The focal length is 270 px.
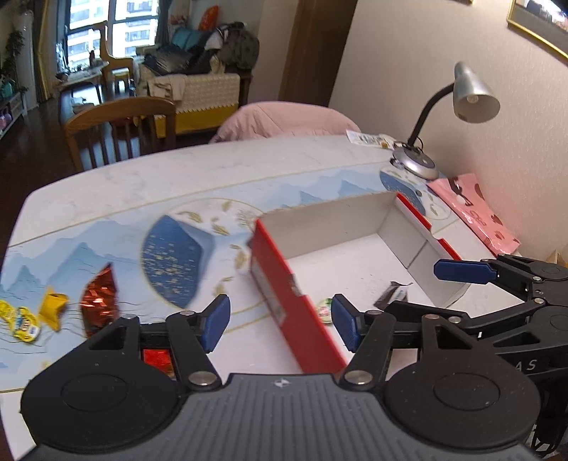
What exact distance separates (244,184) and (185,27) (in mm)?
4230

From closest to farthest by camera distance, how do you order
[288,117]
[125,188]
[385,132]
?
[125,188]
[288,117]
[385,132]

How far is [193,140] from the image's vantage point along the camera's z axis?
1.965 metres

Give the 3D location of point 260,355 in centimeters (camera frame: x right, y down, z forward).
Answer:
(-2.6, 15.2, 31.6)

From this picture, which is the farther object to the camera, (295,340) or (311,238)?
(311,238)

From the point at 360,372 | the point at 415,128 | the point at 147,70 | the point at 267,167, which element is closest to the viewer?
the point at 360,372

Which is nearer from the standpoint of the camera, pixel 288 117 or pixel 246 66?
pixel 288 117

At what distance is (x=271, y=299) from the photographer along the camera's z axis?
1.137 ft

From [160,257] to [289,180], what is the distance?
329 mm

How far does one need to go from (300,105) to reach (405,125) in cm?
45.1

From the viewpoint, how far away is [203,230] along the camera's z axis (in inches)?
17.50

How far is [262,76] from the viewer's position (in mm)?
1952

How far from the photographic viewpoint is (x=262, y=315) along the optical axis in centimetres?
35.7

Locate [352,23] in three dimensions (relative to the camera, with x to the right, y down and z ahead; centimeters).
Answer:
(34.8, -104.0, 95.1)

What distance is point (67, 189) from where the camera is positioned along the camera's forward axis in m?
0.447

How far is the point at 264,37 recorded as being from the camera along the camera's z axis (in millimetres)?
1675

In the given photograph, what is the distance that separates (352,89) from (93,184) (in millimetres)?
1169

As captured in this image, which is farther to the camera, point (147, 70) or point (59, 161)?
point (147, 70)

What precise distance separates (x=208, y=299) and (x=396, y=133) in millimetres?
1021

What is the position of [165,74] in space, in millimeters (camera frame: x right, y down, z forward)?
(-949, -1332, 1744)

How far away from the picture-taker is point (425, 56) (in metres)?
0.742

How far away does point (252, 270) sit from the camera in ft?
1.273

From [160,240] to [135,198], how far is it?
0.132 m
